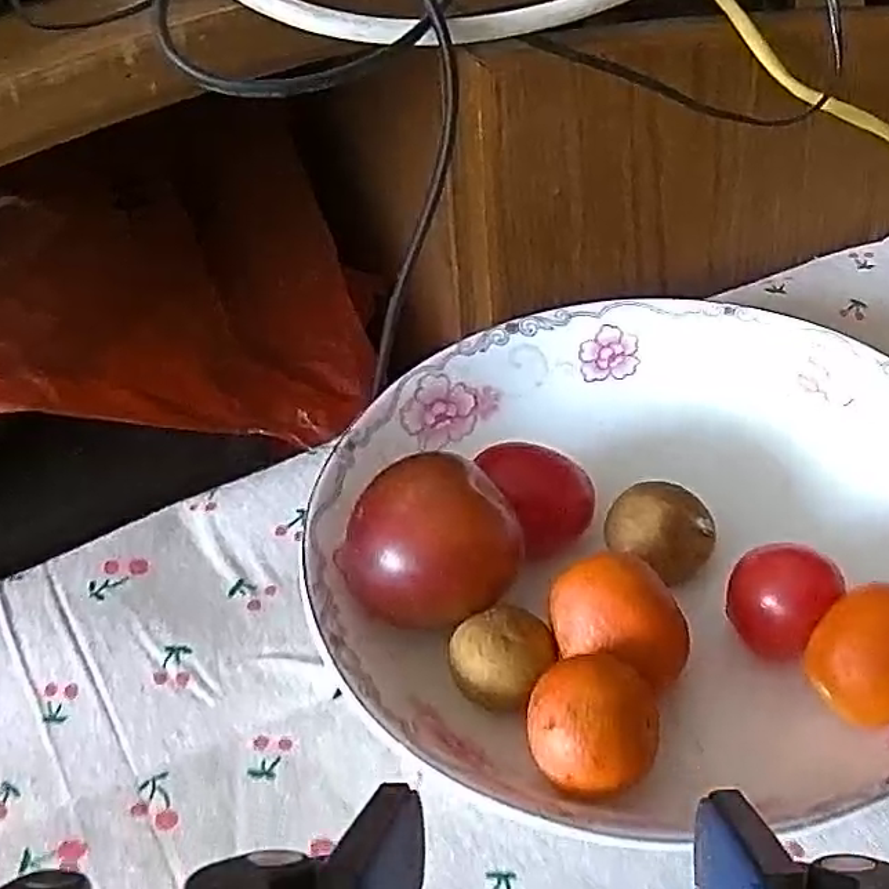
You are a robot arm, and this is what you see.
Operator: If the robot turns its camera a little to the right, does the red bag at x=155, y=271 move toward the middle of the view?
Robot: No.
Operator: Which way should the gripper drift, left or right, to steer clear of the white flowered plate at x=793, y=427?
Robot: Left.
